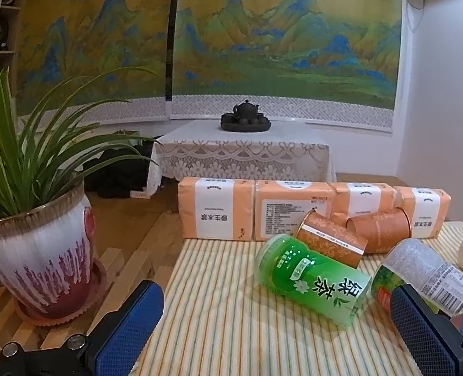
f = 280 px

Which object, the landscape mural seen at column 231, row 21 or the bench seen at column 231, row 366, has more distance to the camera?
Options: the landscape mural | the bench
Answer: the landscape mural
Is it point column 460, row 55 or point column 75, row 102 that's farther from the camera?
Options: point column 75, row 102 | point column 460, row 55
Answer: point column 75, row 102
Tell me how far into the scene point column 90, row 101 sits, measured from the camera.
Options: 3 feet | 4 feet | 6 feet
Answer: 6 feet
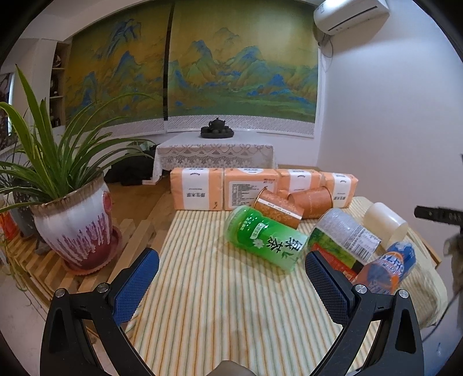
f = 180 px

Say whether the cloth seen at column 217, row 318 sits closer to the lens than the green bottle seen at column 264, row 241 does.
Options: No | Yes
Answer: Yes
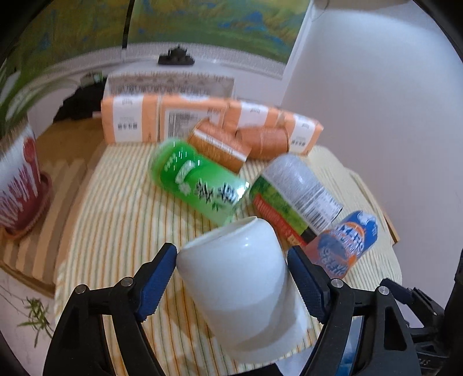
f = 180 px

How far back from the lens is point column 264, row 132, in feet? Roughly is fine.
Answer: 1 foot
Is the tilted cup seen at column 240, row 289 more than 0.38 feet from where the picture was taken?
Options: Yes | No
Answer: No
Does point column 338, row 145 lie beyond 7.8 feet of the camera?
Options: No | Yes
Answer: No
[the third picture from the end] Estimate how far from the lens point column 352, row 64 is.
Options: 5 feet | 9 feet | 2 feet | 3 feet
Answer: 5 feet
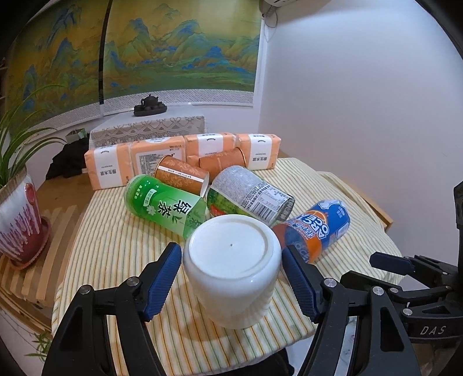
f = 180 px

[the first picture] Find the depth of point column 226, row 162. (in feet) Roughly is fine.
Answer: 4 feet
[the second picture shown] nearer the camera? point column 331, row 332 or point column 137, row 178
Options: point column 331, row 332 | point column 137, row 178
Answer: point column 331, row 332
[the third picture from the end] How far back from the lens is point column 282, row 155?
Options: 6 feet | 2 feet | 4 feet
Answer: 6 feet
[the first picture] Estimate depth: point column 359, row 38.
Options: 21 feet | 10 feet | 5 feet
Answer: 5 feet
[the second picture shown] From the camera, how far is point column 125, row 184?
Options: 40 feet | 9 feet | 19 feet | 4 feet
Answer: 4 feet
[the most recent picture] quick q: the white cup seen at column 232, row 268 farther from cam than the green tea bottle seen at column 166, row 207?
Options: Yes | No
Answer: No
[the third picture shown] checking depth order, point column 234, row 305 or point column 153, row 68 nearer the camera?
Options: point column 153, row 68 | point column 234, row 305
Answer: point column 234, row 305
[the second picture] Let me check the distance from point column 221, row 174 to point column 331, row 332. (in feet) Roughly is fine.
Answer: 1 foot
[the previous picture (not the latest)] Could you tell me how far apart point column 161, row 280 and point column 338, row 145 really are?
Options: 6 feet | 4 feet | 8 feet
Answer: 4 feet
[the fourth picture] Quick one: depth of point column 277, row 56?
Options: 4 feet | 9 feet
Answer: 4 feet
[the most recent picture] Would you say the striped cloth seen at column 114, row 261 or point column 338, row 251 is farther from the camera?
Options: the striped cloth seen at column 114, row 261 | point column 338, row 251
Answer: point column 338, row 251
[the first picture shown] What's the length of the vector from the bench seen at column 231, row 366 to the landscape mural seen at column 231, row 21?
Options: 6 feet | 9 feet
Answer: 6 feet
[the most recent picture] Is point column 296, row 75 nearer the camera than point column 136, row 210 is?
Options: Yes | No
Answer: No
